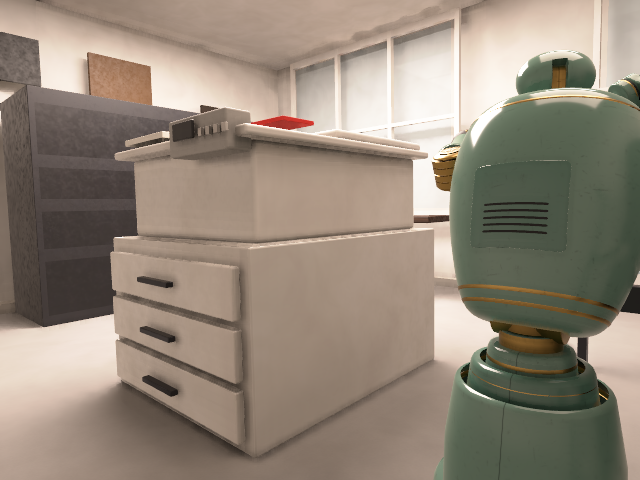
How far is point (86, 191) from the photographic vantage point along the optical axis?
3.691m

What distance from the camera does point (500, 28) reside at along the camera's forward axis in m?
4.414

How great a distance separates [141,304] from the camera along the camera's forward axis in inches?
80.69

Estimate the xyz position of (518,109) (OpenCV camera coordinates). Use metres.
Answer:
(0.402, -0.264, 0.883)

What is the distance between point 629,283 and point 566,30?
414.5 cm

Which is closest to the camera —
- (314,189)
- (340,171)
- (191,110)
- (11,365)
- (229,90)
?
(314,189)

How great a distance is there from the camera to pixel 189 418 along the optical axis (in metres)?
1.895

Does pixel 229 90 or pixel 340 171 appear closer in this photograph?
pixel 340 171

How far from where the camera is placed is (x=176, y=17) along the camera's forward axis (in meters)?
4.736

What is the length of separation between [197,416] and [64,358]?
4.841ft

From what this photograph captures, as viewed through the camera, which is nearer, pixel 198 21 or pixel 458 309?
pixel 458 309

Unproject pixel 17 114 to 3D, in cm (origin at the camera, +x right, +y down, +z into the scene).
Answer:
(-246.9, -102.4, 355.9)

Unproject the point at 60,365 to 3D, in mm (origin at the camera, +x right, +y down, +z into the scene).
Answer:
(-1559, 754, 2620)

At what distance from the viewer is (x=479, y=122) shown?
962 mm

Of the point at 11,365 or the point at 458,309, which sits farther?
the point at 458,309

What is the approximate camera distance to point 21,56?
408.5 cm

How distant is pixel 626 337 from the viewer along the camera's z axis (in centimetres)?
293.1

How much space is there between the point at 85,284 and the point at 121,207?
0.732 meters

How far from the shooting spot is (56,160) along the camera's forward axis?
351.6 cm

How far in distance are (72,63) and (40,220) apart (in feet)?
6.732

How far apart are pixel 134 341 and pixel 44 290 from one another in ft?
5.894

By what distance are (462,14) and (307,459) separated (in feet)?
15.472

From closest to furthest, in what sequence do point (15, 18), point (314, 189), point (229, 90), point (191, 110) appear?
point (314, 189) → point (15, 18) → point (191, 110) → point (229, 90)
